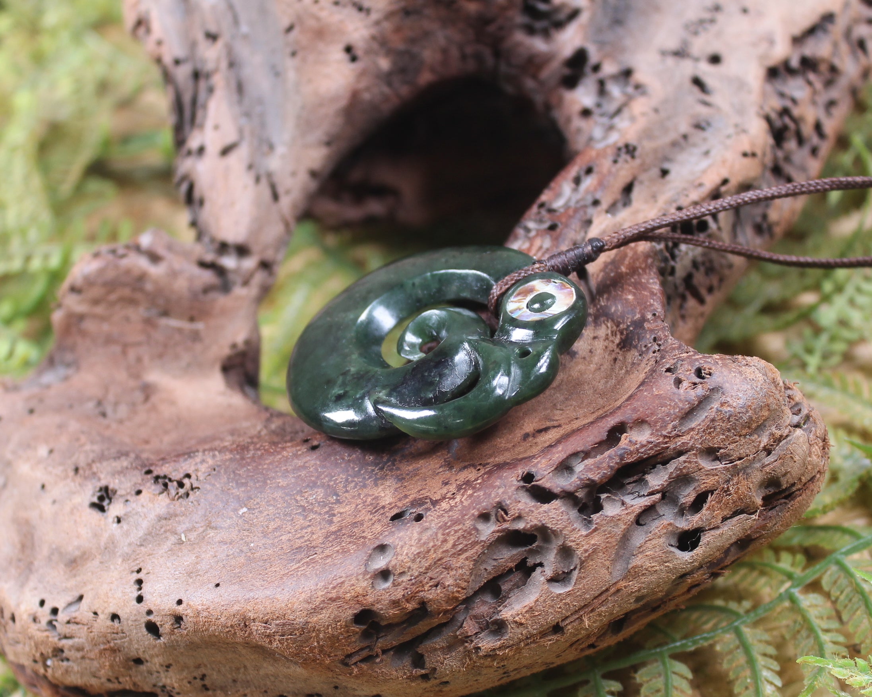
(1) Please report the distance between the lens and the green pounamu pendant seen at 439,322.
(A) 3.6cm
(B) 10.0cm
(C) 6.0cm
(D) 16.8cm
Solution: D
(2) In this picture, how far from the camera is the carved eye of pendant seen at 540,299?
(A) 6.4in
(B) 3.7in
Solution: A
